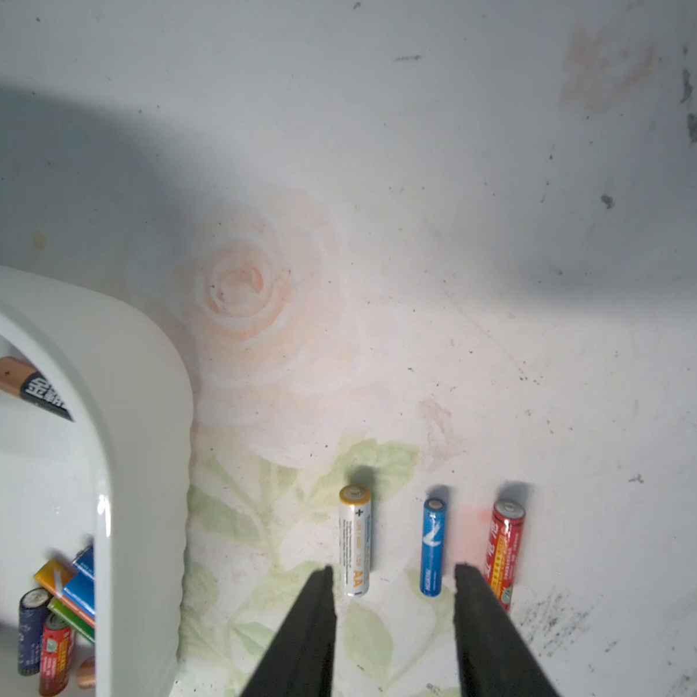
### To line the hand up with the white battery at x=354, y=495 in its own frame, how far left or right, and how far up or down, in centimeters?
To line the gripper up with the white battery at x=354, y=495 in its own frame, it should move 1.4cm left and 4.1cm down.

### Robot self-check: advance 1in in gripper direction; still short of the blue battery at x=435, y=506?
Yes.

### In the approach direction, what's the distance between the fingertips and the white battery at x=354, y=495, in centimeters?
For the fingertips to be even with the white battery at x=354, y=495, the arm must advance 6.8cm.

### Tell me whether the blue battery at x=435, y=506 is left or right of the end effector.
The lateral correction needed for the blue battery at x=435, y=506 is to the right.

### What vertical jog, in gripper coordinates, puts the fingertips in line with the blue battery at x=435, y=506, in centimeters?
The up/down move of the end effector in its own frame that lines it up with the blue battery at x=435, y=506 is 4.5cm down.

